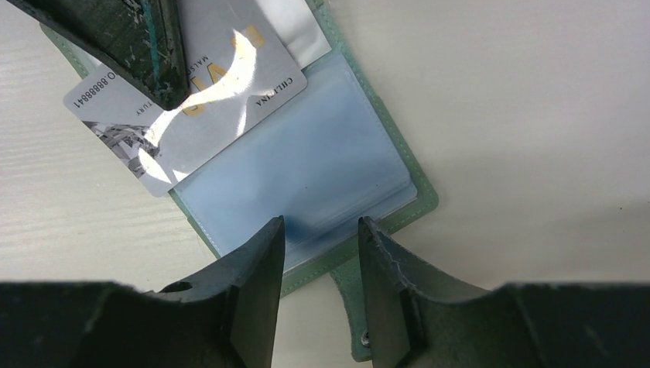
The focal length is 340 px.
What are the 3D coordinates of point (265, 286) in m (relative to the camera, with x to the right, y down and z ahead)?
(-0.017, 0.030, 0.097)

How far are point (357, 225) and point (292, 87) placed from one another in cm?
6.8

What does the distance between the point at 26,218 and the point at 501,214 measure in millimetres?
224

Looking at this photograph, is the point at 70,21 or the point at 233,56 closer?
the point at 70,21

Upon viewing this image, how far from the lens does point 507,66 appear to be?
0.147m

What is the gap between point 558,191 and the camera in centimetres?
15.9

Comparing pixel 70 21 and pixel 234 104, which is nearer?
pixel 70 21

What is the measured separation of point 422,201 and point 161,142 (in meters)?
0.122

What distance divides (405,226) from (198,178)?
0.099 metres

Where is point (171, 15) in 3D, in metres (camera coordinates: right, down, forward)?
(-0.055, -0.061, 0.120)

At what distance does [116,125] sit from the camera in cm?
14.8

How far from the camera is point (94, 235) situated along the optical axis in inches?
6.17

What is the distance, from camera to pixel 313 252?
0.517 feet

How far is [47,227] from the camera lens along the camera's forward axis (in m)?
0.156

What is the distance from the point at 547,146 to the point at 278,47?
131mm

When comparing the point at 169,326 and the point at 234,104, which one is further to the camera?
the point at 234,104

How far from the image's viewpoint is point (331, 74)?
146 mm

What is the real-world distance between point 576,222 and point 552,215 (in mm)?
13

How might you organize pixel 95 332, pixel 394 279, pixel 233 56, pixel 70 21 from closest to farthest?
pixel 95 332
pixel 394 279
pixel 70 21
pixel 233 56

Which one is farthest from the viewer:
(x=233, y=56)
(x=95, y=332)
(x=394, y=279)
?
(x=233, y=56)

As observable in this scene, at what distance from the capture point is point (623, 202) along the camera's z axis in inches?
6.32

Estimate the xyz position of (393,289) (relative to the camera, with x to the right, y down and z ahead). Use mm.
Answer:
(15, 23, 73)

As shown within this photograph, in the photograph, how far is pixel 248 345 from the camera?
7.6cm
